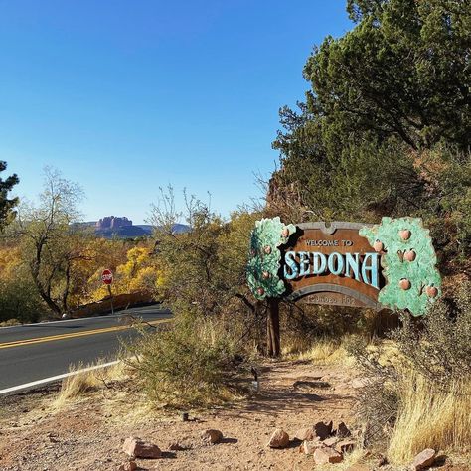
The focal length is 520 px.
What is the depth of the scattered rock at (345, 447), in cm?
421.9
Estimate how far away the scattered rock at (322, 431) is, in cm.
470.7
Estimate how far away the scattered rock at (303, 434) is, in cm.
475.4
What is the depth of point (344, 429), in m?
4.611
